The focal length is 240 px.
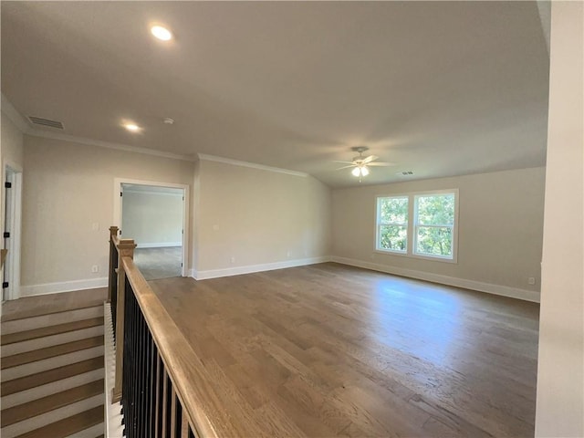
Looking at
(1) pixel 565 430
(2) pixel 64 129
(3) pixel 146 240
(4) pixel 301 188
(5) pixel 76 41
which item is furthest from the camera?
(3) pixel 146 240

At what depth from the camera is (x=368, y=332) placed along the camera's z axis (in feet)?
9.94

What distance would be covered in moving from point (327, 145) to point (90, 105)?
3.34m

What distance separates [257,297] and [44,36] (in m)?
3.87

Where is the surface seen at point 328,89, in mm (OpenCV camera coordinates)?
(370, -1325, 2482)

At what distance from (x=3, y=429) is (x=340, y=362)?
2.88m

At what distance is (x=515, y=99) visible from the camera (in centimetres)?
254

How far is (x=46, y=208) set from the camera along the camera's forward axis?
151 inches

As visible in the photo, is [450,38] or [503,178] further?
[503,178]

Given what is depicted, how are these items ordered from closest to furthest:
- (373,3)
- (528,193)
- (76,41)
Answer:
(373,3)
(76,41)
(528,193)

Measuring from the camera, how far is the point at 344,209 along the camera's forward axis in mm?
7527

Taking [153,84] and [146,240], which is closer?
[153,84]

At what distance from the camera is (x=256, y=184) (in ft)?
19.8

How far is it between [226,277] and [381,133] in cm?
420

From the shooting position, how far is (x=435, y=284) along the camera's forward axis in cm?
536

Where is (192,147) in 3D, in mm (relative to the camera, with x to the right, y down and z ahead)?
(-1873, -1355, 4578)

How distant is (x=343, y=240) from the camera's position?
24.8 feet

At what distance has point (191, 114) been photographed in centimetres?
316

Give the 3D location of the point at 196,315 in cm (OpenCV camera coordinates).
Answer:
(-134, 135, 339)

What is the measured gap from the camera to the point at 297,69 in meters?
2.17

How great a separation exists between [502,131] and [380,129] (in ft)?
5.50

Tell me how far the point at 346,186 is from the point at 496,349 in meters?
5.32

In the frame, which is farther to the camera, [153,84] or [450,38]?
[153,84]
